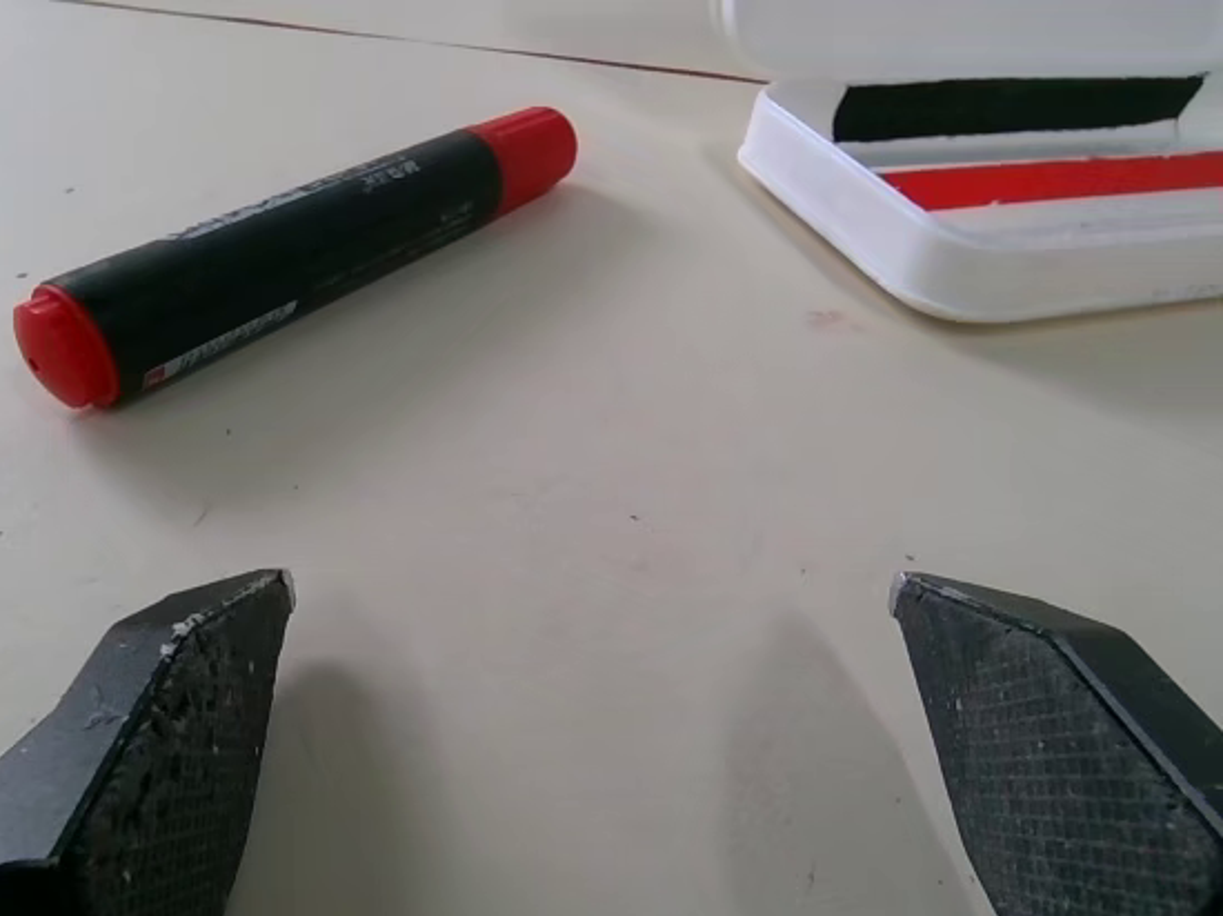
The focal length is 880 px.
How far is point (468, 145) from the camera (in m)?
0.17
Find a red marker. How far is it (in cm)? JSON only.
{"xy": [143, 316], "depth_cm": 13.0}
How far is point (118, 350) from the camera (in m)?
0.13
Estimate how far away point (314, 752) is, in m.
0.10
